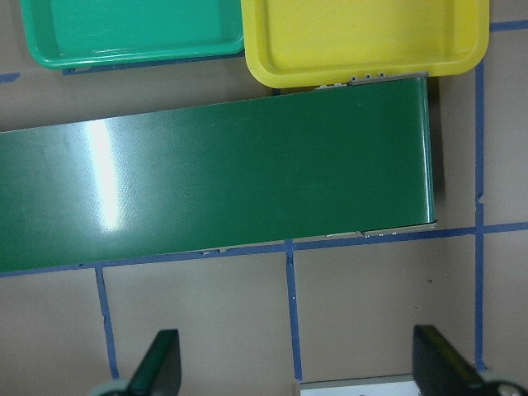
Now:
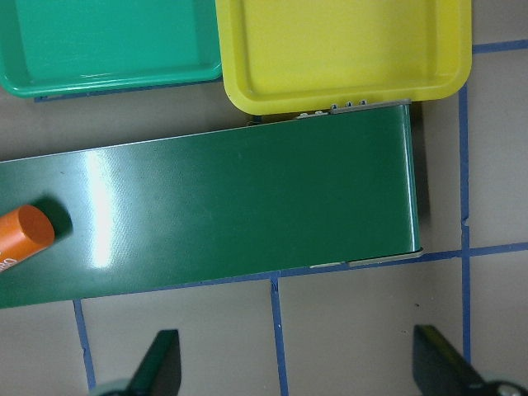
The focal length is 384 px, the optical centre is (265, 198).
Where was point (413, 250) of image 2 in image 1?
[428, 221]
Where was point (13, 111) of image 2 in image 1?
[42, 83]
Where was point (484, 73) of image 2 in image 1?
[501, 51]
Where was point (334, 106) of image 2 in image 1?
[353, 78]
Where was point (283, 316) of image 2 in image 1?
[297, 288]
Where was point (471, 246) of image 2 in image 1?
[485, 223]
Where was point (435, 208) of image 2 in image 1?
[450, 184]
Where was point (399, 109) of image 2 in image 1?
[417, 81]
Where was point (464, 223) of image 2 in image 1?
[479, 201]
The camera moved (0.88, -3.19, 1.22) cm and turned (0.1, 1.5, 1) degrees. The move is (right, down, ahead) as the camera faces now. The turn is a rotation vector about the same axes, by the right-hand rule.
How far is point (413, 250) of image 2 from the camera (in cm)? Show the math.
Same point in image 1: (428, 221)
Lens distortion: small
Corrected for the turn = (428, 221) rotated by (-0.1, -1.5, -1) degrees = (417, 219)
Parallax in y = 219 − 250 = -31 px
Pixels from centre = 219 − 198 = 21 px
Depth = (focal length × move down − pixels from centre × move ahead) ÷ parallax = (384 × (-3.19) − 21 × 1.22) ÷ (-31) = (-1224.96 − 25.62) ÷ (-31) = -1250.58 ÷ (-31) = 40.3 cm
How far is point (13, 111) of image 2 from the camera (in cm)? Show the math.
Same point in image 1: (42, 83)
Lens distortion: small
Corrected for the turn = (42, 83) rotated by (-0.1, -1.5, -1) degrees = (26, 86)
Parallax in y = 86 − 111 = -25 px
Pixels from centre = 86 − 198 = -112 px
Depth = (focal length × move down − pixels from centre × move ahead) ÷ parallax = (384 × (-3.19) − (-112) × 1.22) ÷ (-25) = (-1224.96 − (-136.64)) ÷ (-25) = -1088.32 ÷ (-25) = 43.5 cm
